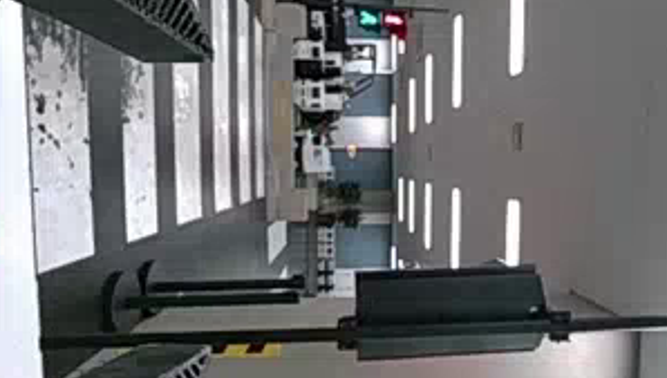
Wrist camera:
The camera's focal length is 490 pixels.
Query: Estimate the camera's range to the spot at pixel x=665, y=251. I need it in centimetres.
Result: 207 cm or so.
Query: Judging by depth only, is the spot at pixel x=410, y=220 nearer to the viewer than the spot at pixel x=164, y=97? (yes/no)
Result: no
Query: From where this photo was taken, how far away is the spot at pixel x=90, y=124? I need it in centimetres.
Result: I'd estimate 209 cm.
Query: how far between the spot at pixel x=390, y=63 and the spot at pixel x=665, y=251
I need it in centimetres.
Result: Looks like 707 cm.
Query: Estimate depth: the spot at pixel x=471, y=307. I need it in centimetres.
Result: 164 cm.
